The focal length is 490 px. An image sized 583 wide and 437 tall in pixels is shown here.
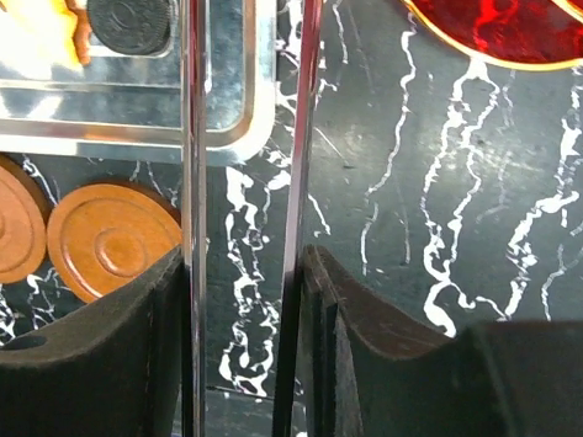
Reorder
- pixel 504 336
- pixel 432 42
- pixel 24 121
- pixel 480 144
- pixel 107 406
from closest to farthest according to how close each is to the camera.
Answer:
pixel 504 336
pixel 107 406
pixel 432 42
pixel 480 144
pixel 24 121

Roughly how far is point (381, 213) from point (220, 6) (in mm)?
159

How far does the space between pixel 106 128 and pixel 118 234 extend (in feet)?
0.249

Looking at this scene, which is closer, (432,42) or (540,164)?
(432,42)

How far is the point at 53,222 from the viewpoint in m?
0.334

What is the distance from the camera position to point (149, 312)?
0.090 m

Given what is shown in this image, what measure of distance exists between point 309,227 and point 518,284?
0.463 ft

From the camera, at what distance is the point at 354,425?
6.4cm

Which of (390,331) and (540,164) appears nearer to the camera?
(390,331)

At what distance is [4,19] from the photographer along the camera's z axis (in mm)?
284

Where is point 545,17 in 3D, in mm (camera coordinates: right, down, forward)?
(132, -104, 250)

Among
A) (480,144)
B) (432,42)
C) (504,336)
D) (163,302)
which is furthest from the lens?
(480,144)

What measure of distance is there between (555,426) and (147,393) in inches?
2.70

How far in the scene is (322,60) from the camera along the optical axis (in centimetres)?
27.6

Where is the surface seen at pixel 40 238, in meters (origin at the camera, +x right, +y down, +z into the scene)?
(-0.182, 0.014, 0.342)

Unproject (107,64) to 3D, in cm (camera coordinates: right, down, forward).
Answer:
(-11.3, -9.5, 29.0)

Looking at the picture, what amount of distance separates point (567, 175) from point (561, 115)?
3.7cm

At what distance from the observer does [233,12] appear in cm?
26.9

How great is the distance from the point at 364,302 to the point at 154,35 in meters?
0.228

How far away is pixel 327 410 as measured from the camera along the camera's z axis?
0.084m

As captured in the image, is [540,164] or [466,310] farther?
[466,310]

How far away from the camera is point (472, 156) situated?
29.0 centimetres

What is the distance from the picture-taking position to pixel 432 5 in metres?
0.253
